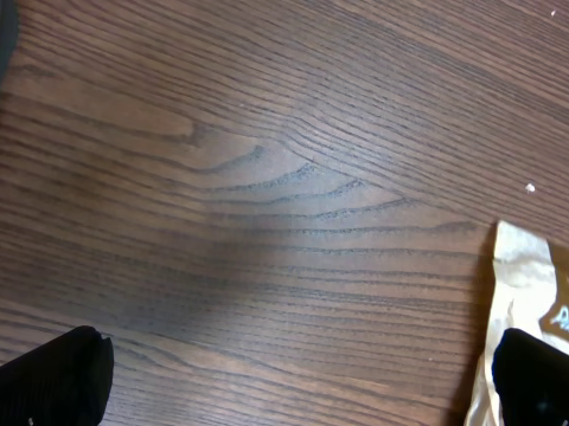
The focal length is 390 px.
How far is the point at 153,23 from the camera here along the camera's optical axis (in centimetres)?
20.2

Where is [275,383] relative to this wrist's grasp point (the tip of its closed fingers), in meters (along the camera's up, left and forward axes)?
(-0.071, 0.006, 0.141)

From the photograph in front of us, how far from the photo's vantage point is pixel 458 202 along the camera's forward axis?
0.24 meters

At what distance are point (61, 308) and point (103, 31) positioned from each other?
0.489ft

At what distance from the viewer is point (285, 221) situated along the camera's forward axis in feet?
0.74

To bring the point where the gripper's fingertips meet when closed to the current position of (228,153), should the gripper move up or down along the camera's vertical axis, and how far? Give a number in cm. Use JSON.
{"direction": "up", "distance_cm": 6.8}

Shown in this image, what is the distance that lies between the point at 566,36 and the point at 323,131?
17.4 centimetres

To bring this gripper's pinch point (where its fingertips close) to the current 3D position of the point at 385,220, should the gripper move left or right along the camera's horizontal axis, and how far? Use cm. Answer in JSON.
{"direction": "right", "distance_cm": 6.2}

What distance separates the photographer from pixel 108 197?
0.21m

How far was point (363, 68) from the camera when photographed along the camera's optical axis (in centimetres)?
22.4

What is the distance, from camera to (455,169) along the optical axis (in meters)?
0.24

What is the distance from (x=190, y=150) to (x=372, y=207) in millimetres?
112

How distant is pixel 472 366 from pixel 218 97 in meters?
0.24

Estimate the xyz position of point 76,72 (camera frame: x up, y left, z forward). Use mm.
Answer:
(72, 107, 199)

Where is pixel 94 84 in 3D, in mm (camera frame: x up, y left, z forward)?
(67, 99, 201)

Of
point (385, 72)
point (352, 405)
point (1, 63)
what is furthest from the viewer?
point (352, 405)

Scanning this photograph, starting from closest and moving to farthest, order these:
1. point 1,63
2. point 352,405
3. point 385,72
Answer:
point 1,63, point 385,72, point 352,405

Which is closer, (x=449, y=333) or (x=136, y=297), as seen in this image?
(x=136, y=297)

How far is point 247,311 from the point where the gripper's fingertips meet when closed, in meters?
0.14

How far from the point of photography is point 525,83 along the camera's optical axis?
0.795 feet

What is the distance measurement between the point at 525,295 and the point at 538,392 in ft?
0.71

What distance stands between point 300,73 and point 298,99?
1.5 cm

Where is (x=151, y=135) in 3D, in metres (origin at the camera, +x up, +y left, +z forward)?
(0.042, 0.072, 0.208)

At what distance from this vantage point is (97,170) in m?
0.20

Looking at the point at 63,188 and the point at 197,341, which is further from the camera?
the point at 197,341

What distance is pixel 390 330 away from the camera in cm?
24.5

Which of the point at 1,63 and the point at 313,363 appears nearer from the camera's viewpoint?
the point at 1,63
